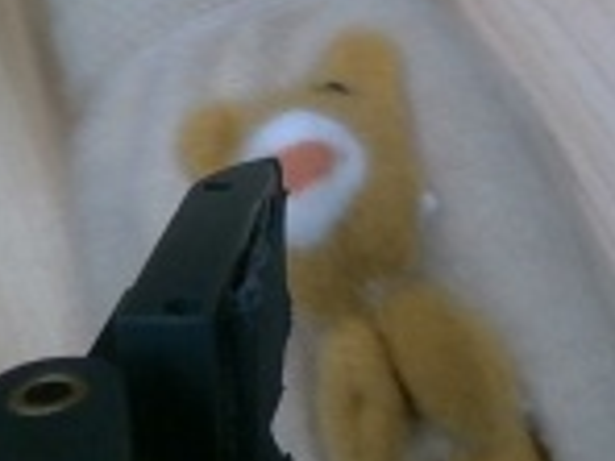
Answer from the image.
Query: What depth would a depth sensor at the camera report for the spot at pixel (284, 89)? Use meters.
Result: Approximately 0.16 meters.
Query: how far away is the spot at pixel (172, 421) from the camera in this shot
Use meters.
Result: Approximately 0.07 meters.
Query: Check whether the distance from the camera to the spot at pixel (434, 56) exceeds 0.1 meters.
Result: Yes.
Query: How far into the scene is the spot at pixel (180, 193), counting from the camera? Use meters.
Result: Approximately 0.16 meters.
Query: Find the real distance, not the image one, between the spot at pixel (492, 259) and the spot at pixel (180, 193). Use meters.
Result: Approximately 0.06 meters.
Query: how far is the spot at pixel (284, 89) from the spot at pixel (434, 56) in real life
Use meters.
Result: Approximately 0.03 meters.
